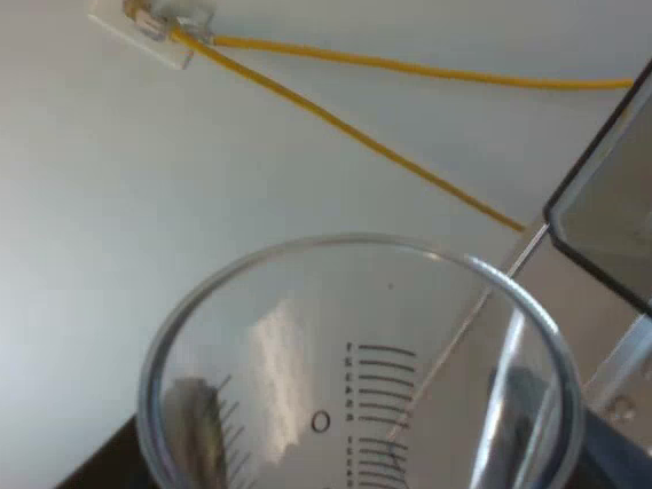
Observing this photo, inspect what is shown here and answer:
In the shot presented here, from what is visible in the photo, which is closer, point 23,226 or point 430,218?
point 23,226

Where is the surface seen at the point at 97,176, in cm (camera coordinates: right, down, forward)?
(-26.4, -7.8, 81.5)

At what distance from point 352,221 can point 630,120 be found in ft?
2.44

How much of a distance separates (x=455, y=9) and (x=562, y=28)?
150mm

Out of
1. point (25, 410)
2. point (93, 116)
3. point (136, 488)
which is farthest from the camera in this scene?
point (25, 410)

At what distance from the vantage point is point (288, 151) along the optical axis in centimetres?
86.7

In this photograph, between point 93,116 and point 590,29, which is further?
point 590,29

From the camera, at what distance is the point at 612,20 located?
911mm

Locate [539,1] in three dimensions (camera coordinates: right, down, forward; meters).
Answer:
(0.265, -0.302, 0.881)

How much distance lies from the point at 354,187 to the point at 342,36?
0.19 meters

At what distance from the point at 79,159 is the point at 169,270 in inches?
6.88

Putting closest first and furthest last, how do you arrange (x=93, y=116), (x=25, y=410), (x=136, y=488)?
1. (x=136, y=488)
2. (x=93, y=116)
3. (x=25, y=410)

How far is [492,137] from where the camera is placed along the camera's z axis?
0.94 meters

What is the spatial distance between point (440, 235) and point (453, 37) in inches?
10.43

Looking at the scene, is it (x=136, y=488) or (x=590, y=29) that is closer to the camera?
(x=136, y=488)

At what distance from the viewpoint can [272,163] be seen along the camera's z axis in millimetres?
867

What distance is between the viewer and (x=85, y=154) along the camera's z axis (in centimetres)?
80.1

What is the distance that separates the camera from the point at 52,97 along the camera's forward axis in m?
0.77

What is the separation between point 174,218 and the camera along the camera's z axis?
2.826 feet

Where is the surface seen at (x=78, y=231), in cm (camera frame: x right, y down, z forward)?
(-29.4, -1.5, 83.4)

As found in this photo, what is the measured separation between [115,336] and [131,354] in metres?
0.04

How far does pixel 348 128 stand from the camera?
0.87m

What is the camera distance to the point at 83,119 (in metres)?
0.79
